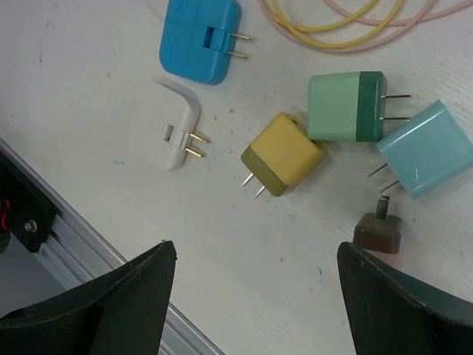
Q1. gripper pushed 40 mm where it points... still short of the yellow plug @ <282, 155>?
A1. Yes.

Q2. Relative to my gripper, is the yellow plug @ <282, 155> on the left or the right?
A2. Going by the photo, right.

